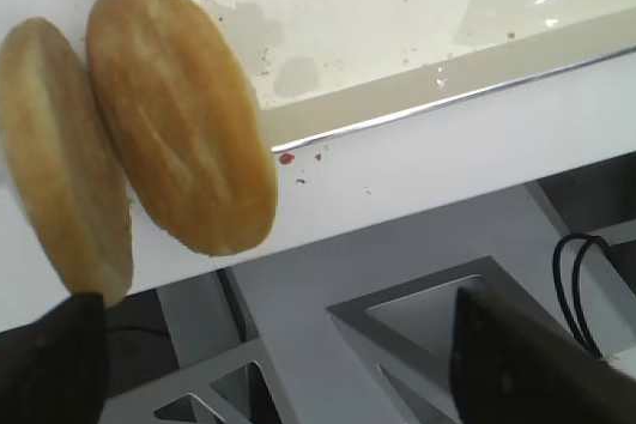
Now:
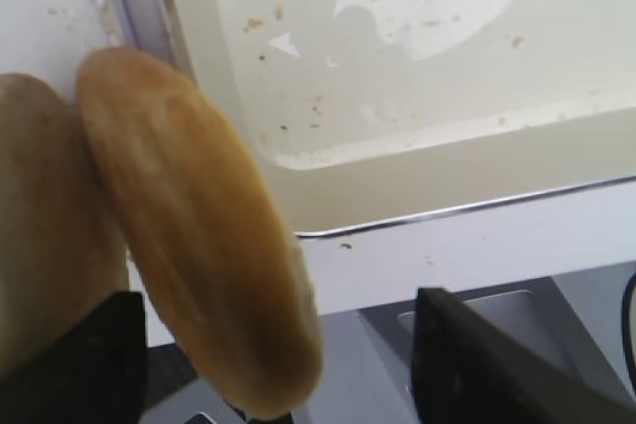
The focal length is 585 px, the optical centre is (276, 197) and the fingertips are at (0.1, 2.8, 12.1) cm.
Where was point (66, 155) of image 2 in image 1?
[80, 82]
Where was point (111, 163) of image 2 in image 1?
[116, 74]
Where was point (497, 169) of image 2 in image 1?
[405, 92]
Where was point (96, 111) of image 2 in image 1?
[105, 34]
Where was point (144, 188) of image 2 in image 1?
[143, 75]
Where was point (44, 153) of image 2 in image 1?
[68, 76]
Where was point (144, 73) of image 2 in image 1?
out of view
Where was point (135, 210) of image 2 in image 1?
[136, 107]
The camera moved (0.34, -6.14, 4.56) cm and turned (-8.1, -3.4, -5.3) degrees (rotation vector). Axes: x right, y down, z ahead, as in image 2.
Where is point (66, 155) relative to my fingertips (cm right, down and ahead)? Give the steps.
Same point in image 1: (80, 82)
Lens distortion: small
Without the rotation = (80, 82) rotated by (8.1, 3.4, 5.3) degrees = (126, -21)
Disparity in y = -21 - 155 = -176 px
Pixels from centre = -21 - 197 = -218 px
Depth = (focal length × move down - pixels from centre × move ahead) / disparity = (585 × (-6.14) - (-218) × 4.56) / (-176) = (-3591.9 - (-994.08)) / (-176) = -2597.82 / (-176) = 14.8 cm
Right of the camera = (x - centre x) × depth / focal length = (66 - 276) × 14.8 / 585 = -5.3 cm
Down from the camera = (y - centre y) × depth / focal length = (155 - 197) × 14.8 / 585 = -1.1 cm
Offset = (right, down, depth) - fingertips = (-5.3, -1.1, 14.8) - (0.1, 2.8, 12.1) = (-5.4, -3.9, 2.7) cm
Between the fingers? no
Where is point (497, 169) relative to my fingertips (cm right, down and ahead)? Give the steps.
Same point in image 1: (405, 92)
Lens distortion: small
Without the rotation = (405, 92) rotated by (8.1, 3.4, 5.3) degrees = (461, 16)
Disparity in y = 16 - 169 = -153 px
Pixels from centre = 16 - 197 = -181 px
Depth = (focal length × move down - pixels from centre × move ahead) / disparity = (585 × (-6.14) - (-181) × 4.56) / (-153) = (-3591.9 - (-825.36)) / (-153) = -2766.54 / (-153) = 18.1 cm
Right of the camera = (x - centre x) × depth / focal length = (497 - 276) × 18.1 / 585 = 6.8 cm
Down from the camera = (y - centre y) × depth / focal length = (169 - 197) × 18.1 / 585 = -0.9 cm
Offset = (right, down, depth) - fingertips = (6.8, -0.9, 18.1) - (0.1, 2.8, 12.1) = (6.7, -3.7, 6.0) cm
Between the fingers? no
